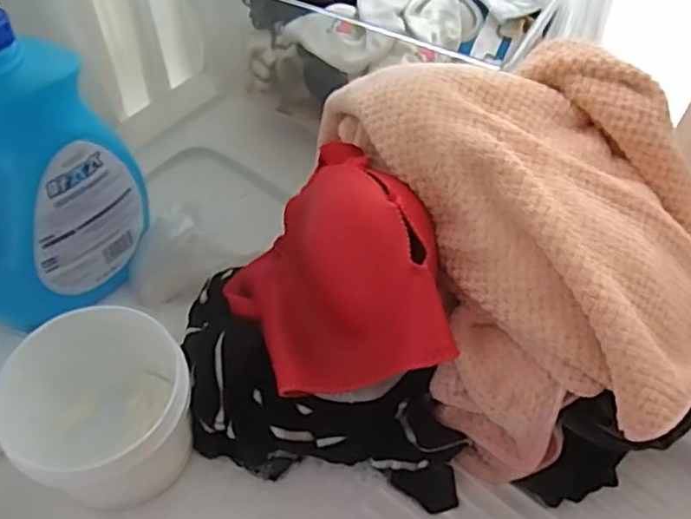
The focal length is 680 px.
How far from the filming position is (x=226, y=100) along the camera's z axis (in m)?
0.81

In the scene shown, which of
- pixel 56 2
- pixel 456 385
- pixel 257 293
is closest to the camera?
pixel 456 385

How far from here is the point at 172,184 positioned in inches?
27.37

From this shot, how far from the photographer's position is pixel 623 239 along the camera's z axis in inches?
17.04

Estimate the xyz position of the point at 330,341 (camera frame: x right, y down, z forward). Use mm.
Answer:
(-10, 58, 483)

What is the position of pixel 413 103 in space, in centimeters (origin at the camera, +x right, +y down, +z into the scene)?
(4.7, -10.7, 46.8)

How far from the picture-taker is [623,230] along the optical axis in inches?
17.35

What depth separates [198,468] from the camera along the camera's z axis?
533mm

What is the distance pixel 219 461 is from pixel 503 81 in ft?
1.20

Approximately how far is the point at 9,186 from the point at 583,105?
0.45 m

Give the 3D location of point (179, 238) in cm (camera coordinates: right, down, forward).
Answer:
(-14.8, -1.9, 60.6)

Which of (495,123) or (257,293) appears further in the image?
(257,293)

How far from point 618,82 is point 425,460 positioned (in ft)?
1.05

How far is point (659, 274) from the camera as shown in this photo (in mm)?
437

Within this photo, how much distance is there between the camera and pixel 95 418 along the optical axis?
528 mm

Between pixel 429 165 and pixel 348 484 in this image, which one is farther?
pixel 348 484

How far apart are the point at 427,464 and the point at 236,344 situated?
0.573 feet

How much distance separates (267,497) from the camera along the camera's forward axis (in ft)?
1.68

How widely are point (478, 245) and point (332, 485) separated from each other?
0.22 meters

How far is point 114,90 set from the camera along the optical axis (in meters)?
0.77

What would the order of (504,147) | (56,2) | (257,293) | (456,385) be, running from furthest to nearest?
(56,2)
(257,293)
(456,385)
(504,147)

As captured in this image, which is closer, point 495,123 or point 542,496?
point 495,123

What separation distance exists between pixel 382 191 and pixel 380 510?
242 millimetres
